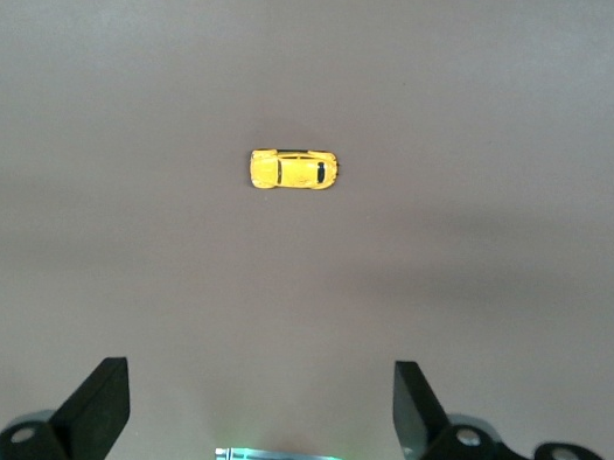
The yellow beetle car seen at column 293, row 169 is roughly 0.05 metres across.
End to end, the yellow beetle car seen at column 293, row 169 spans about 0.11 metres.
From where the picture was taken, the yellow beetle car seen at column 293, row 169 is about 0.54 metres away.
